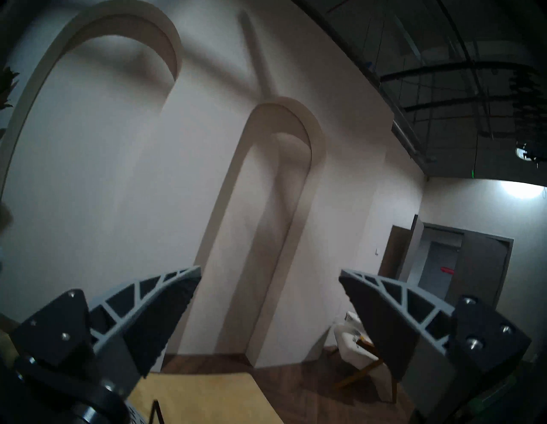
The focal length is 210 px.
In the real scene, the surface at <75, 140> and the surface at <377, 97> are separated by 2.69 m, point to point.
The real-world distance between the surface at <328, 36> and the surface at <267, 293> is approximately 2.39 m.
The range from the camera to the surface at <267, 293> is 1.85 m.
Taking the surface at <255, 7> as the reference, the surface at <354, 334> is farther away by 0.79 m.
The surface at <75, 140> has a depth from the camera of 1.00 m.
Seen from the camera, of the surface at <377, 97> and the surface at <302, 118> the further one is the surface at <377, 97>.
